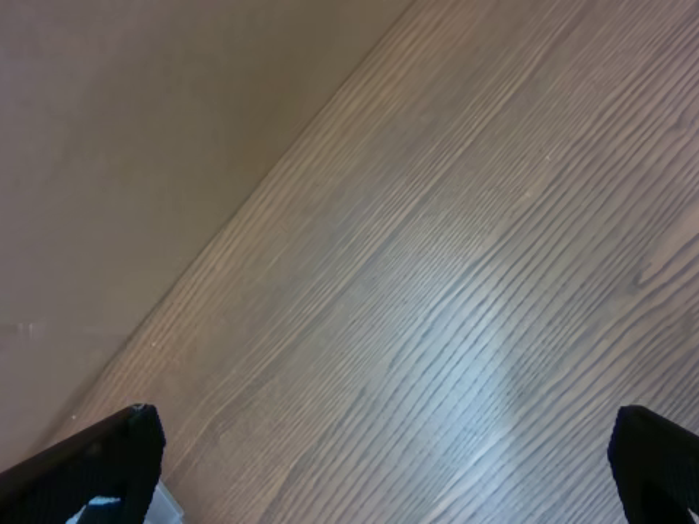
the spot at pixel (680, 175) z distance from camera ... 41 cm
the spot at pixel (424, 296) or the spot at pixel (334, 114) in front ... the spot at pixel (424, 296)
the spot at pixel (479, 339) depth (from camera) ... 44 cm
